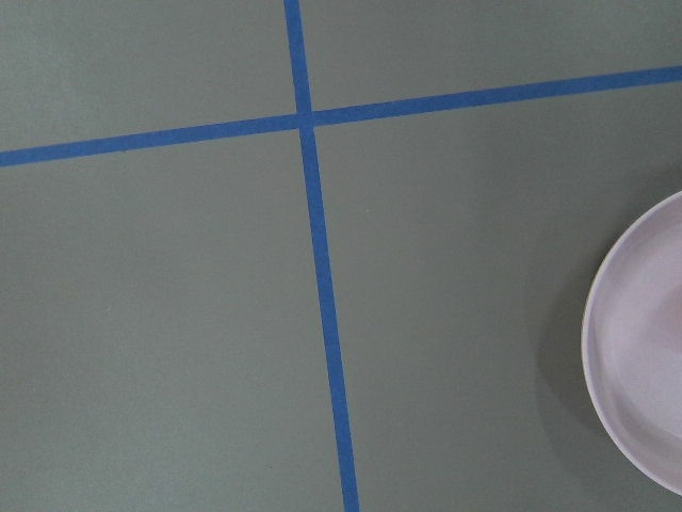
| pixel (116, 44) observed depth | 33.0 centimetres |
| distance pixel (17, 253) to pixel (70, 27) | 15.7 centimetres |
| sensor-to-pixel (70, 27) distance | 33.0 centimetres |
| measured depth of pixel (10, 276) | 33.6 centimetres |
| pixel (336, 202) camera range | 32.8 centimetres |
